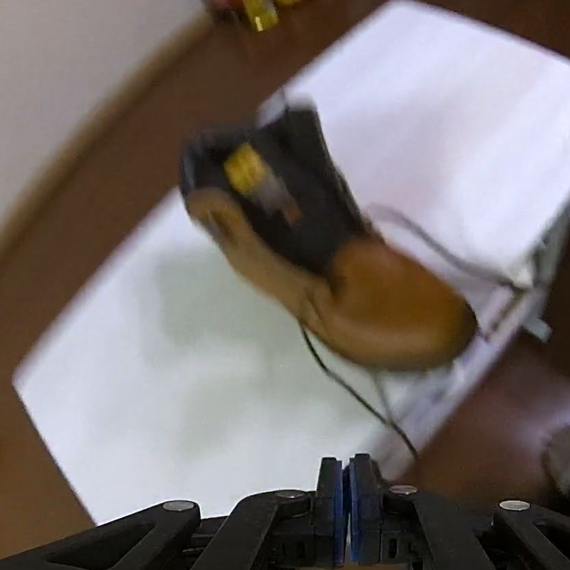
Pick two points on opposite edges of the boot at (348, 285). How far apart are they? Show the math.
Physical span ~ 24.5 cm
Edge pixels: (226, 130), (415, 369)
Span in pixels = sqrt((415 - 226)**2 + (369 - 130)**2) = 305 px
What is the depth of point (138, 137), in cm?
165.4
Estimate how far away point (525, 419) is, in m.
1.053
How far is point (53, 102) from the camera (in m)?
1.515
